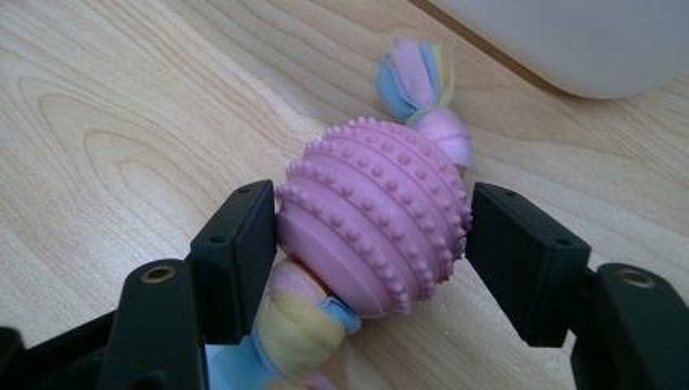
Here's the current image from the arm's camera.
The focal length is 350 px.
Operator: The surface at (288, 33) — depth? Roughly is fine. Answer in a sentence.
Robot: In camera coordinates, the surface at (288, 33) has a depth of 16 centimeters.
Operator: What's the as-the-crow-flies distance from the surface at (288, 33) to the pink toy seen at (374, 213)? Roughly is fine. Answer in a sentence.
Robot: Measured point to point, the surface at (288, 33) and the pink toy seen at (374, 213) are 12 centimeters apart.
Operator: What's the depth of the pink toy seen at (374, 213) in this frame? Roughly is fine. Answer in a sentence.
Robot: Relative to the camera, the pink toy seen at (374, 213) sits at a depth of 8 centimeters.
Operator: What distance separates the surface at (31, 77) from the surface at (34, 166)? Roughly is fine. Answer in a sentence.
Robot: The distance from the surface at (31, 77) to the surface at (34, 166) is 4 centimeters.
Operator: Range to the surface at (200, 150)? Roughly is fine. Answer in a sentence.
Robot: The estimated depth of the surface at (200, 150) from the camera is 15 centimeters.
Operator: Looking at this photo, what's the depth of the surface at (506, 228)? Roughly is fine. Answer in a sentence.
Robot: The surface at (506, 228) is at a depth of 8 centimeters.
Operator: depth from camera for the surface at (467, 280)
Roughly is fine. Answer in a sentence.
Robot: The range from the camera to the surface at (467, 280) is 13 centimeters.
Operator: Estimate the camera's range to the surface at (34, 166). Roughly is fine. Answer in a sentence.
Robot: In camera coordinates, the surface at (34, 166) has a depth of 15 centimeters.
